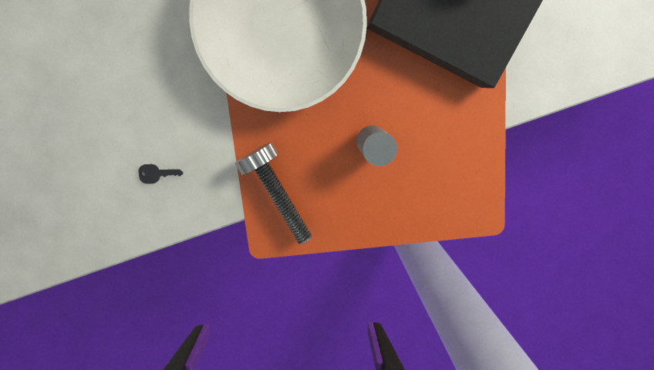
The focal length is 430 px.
Query: Can you measure the bolt seen at (274, 188) to the key seen at (155, 173)?
A. 11.7 cm
B. 6.2 cm
C. 41.6 cm
D. 22.0 cm
Result: A
Query: Work out how far the cylinder seen at (376, 146) is from the bowl seen at (278, 48).
A. 17.8 cm
B. 25.4 cm
C. 8.7 cm
D. 12.5 cm
Result: D
Query: how far apart the spot at pixel (378, 219) and the spot at pixel (583, 281)
A. 123.6 cm
B. 51.7 cm
C. 79.9 cm
D. 191.1 cm
Result: A
Query: Checking: how far is the cylinder seen at (376, 146) from my camera right now?
A. 62.3 cm
B. 35.3 cm
Result: B
